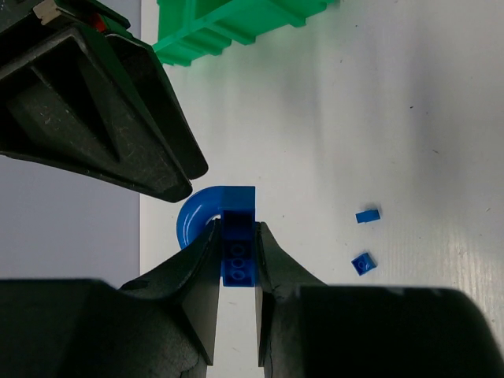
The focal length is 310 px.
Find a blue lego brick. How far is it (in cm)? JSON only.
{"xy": [370, 216], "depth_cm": 28.5}
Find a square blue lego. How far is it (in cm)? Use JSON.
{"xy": [363, 264], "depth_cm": 29.4}
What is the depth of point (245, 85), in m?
0.43
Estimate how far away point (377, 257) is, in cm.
29.1
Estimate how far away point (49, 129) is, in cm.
13.4
